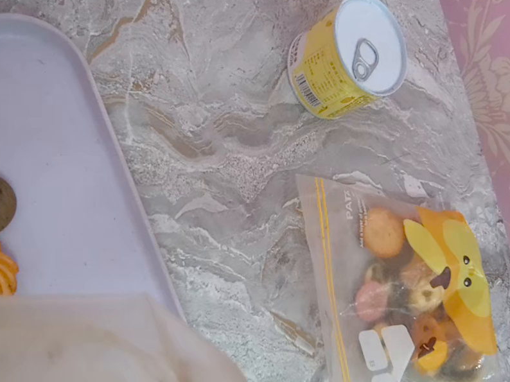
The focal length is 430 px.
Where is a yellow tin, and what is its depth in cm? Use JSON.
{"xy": [346, 59], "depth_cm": 31.1}
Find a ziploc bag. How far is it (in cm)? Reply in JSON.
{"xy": [401, 286], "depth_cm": 35.8}
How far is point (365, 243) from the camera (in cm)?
35.9
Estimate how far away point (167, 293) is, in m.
0.267
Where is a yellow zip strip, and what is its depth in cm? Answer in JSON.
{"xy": [324, 222], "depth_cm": 34.6}
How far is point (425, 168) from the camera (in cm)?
44.2
